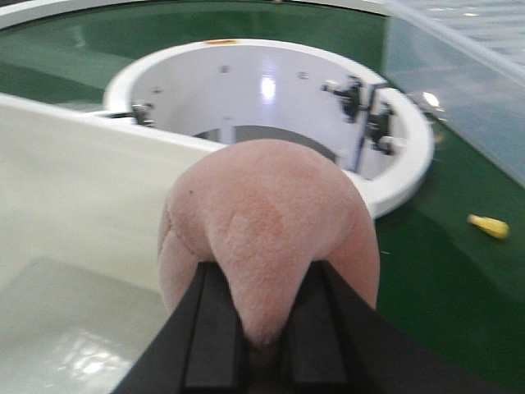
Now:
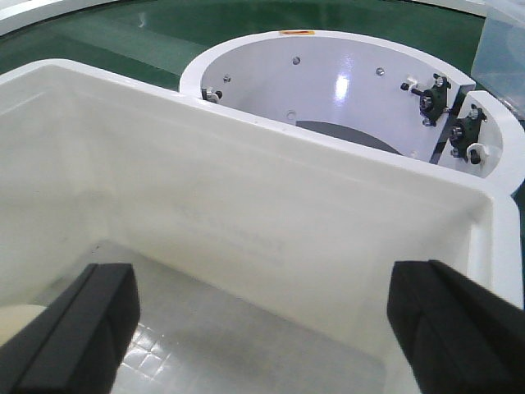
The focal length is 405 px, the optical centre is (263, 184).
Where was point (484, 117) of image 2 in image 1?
[392, 113]
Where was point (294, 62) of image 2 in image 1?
[222, 71]
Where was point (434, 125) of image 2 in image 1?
[354, 122]
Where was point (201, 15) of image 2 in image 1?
[128, 28]
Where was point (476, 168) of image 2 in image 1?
[391, 159]
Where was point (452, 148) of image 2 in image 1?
[370, 143]
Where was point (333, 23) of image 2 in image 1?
[258, 31]
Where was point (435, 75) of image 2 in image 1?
[350, 77]
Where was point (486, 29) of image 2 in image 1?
[391, 32]
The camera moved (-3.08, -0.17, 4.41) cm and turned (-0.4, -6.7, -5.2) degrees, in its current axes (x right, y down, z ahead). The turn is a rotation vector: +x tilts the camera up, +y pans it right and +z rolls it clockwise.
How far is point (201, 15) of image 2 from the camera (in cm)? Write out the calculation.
Match in image 1: (128, 28)
Lens distortion: small
With the camera's turn undone = (128, 28) rotated by (0.4, 6.7, 5.2) degrees = (193, 20)
Shift in x = 193 - 201 = -8 px, too small to triangulate
Estimated depth: about 115.6 cm
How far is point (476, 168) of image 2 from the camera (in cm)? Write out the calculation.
Match in image 1: (391, 159)
Lens distortion: small
With the camera's turn undone = (391, 159) rotated by (0.4, 6.7, 5.2) degrees = (447, 169)
Shift in x = 447 - 476 = -29 px
Pixels from centre = 447 - 263 = 184 px
Depth = (focal length * move right - pixels from centre * move ahead) / shift = (405 * (-3.08) - 184 * 4.41) / (-29) = (-1247.4 - 811.44) / (-29) = -2058.84 / (-29) = 71.0 cm
